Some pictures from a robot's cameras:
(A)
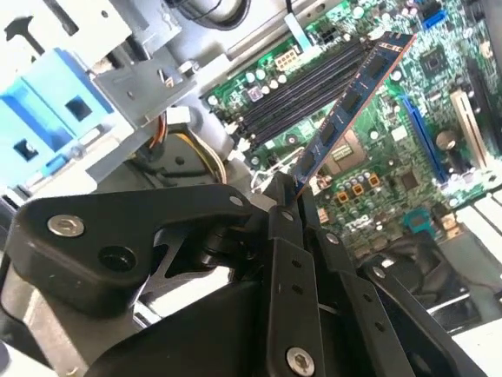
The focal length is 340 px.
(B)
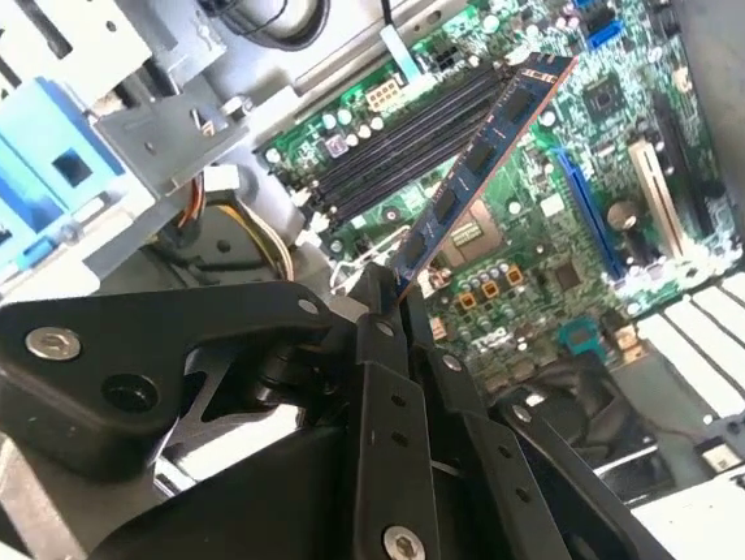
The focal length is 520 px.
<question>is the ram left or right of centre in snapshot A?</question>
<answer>right</answer>
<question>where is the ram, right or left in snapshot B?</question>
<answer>right</answer>
